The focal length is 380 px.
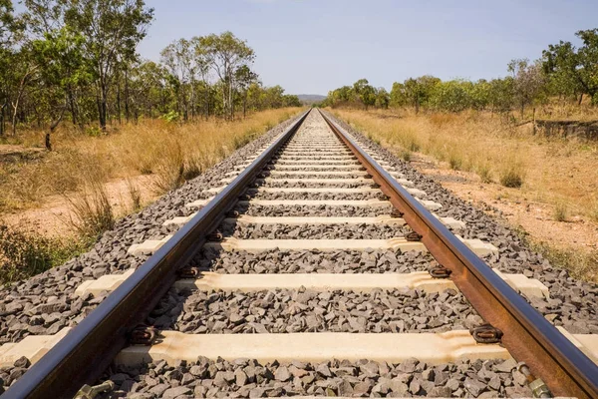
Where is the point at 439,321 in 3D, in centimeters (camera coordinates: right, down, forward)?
(70, 61, 189)

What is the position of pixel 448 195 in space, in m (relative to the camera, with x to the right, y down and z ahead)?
(1.89, -0.06, 4.82)

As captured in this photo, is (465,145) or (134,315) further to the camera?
(465,145)

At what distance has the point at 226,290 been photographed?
7.29 ft

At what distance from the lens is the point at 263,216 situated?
3.60m

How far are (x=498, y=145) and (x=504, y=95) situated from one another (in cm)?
2030

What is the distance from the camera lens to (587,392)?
1232 mm

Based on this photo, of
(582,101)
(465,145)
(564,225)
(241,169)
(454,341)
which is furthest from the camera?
(582,101)

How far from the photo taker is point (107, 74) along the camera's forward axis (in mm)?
25922

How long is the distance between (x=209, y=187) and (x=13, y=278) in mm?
2350

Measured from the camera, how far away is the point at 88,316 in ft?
5.35

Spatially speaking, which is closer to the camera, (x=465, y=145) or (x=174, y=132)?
(x=174, y=132)

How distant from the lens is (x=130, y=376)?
5.15ft

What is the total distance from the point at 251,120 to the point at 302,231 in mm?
20509

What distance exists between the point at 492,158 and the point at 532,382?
8480mm

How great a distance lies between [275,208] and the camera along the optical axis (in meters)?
3.83

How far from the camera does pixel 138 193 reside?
17.5ft

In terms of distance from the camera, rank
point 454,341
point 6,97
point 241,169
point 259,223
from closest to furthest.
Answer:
point 454,341
point 259,223
point 241,169
point 6,97

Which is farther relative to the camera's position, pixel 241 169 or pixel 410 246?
pixel 241 169

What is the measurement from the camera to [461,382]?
1.50 metres

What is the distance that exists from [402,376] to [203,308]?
3.45 ft

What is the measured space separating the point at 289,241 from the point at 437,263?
107cm

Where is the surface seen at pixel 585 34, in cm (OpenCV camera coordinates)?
(2017, -1161, 2670)
